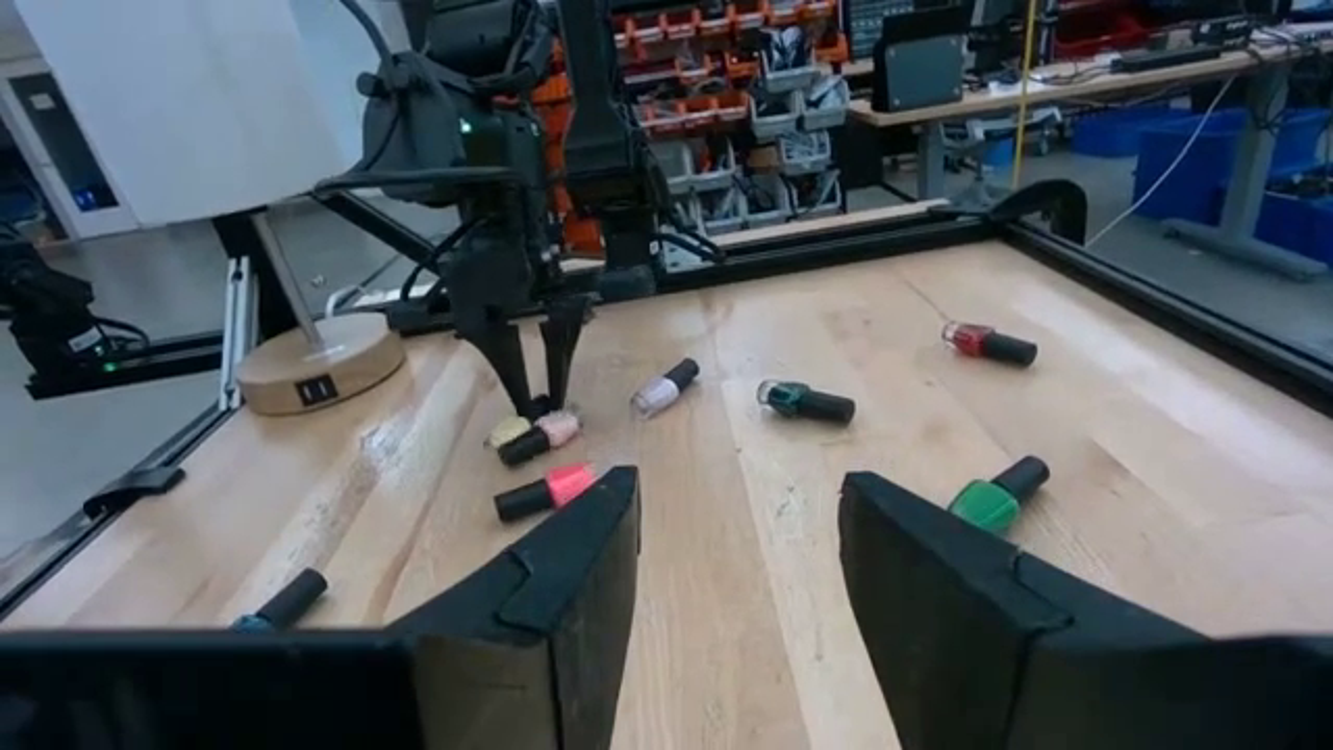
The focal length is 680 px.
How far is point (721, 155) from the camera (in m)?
2.284
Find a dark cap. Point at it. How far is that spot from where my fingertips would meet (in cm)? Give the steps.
Where the fingertips would meet: pixel (735, 494), depth ~ 10.9 cm
Dark cap: pixel (525, 501), depth ~ 37.5 cm
Ahead = object depth - fingertip depth = 37.5 - 10.9 = 26.6 cm
Right of the fingertips ~ -9.1 cm
Down from the fingertips ~ 4.9 cm
Distance = sqrt(ahead**2 + right**2 + down**2) = sqrt(26.6**2 + (-9.1)**2 + 4.9**2) = 28.5 cm
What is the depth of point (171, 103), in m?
0.446
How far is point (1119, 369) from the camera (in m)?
0.418
